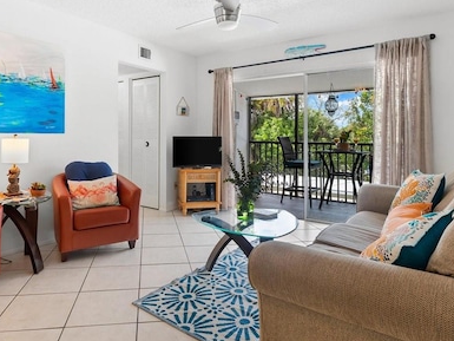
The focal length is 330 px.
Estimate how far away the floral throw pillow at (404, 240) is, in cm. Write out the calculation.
Opposite edges: (371, 259), (453, 210)
Actual size ≈ 35.4 cm
Apparent size = √((453 − 371)² + (259 − 210)²) = 96 px
Distance = focal length × actual size ÷ apparent size = 330 × 35.4 ÷ 96 = 121.7 cm
